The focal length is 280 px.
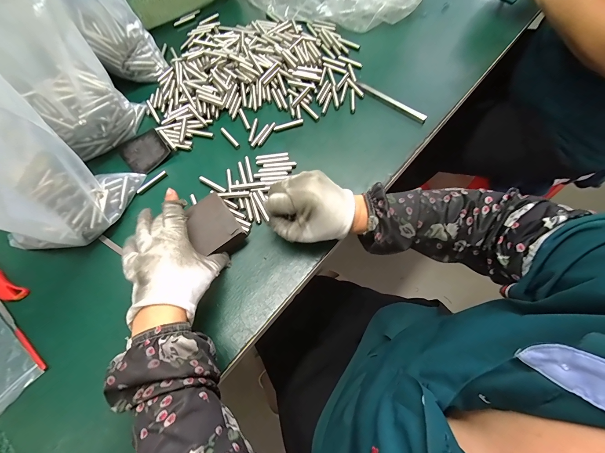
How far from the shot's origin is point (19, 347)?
32.2cm

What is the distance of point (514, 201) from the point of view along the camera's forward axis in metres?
0.29

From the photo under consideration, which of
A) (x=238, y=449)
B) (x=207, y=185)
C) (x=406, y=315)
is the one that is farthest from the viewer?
(x=406, y=315)

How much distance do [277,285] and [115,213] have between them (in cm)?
24.0

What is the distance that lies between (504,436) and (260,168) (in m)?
0.37

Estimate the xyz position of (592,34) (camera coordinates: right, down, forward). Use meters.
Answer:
(0.458, -0.304, 0.443)

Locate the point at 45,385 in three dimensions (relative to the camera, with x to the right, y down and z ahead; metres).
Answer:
(-0.277, 0.172, 0.303)

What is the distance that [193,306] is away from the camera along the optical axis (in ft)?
0.89

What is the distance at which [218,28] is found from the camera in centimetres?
57.7

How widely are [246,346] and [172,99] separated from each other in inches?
16.47

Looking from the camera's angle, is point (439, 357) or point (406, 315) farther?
point (406, 315)

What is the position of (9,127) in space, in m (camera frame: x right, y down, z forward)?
(-0.263, -0.089, 0.252)

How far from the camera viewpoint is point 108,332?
1.076ft

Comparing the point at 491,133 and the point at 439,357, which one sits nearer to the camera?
the point at 439,357

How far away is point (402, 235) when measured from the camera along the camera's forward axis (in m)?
0.32

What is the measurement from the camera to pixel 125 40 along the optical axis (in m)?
0.45

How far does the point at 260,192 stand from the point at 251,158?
0.07m

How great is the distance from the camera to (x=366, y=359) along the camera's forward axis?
1.394ft

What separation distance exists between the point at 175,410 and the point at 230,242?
17.7 cm

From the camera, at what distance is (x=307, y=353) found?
20.26 inches

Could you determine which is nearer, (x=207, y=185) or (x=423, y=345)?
(x=423, y=345)

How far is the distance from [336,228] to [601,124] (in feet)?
2.08

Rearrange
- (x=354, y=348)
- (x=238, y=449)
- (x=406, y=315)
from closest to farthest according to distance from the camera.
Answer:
1. (x=238, y=449)
2. (x=406, y=315)
3. (x=354, y=348)
